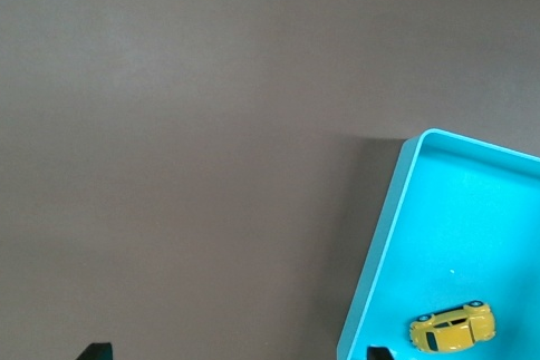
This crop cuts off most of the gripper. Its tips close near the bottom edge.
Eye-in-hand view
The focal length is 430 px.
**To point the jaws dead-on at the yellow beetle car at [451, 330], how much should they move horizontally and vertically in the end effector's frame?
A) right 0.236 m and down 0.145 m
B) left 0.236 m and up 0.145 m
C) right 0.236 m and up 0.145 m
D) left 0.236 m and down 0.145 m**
A) right 0.236 m and down 0.145 m

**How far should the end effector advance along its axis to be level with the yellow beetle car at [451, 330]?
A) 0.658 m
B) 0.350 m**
B) 0.350 m

